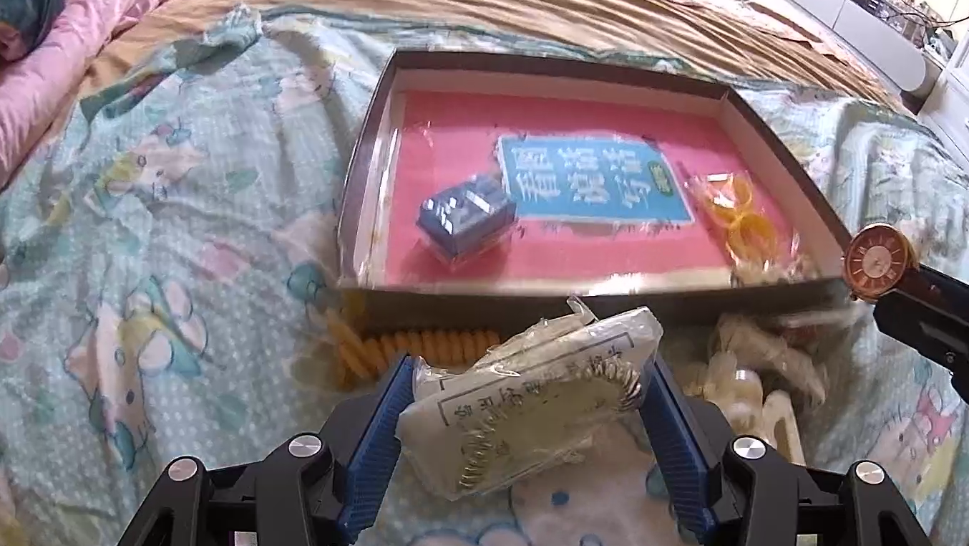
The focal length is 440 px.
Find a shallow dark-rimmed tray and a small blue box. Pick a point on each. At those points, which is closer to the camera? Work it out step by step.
Shallow dark-rimmed tray: at (376, 155), depth: about 25.0 cm
Small blue box: at (465, 221), depth: about 21.0 cm
Depths: 21.0 < 25.0
Closer: small blue box
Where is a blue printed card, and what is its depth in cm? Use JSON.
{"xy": [589, 184], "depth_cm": 27.8}
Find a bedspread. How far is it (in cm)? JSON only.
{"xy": [167, 299], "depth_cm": 17.3}
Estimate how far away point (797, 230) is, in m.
0.29
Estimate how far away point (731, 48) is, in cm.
55.6
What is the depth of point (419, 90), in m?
0.33
